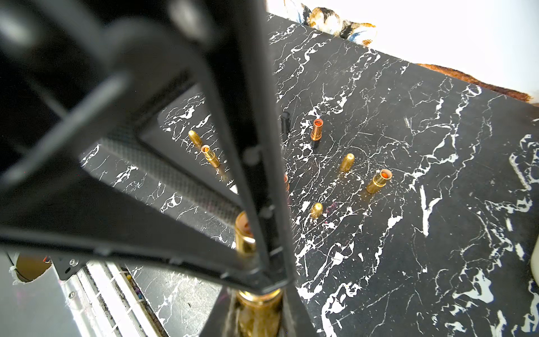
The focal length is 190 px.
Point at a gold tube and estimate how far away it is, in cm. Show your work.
Location: (379, 181)
Opposite edges: (368, 192), (390, 170)
Apparent size = √((390 - 368)² + (192 - 170)²) = 31 px
Physical size ≈ 5.3 cm
Distance = focal length · physical size / apparent size = 190 · 5.3 / 31 = 32.5 cm
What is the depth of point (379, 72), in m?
0.44
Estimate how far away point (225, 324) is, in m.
0.06
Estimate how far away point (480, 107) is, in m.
0.37
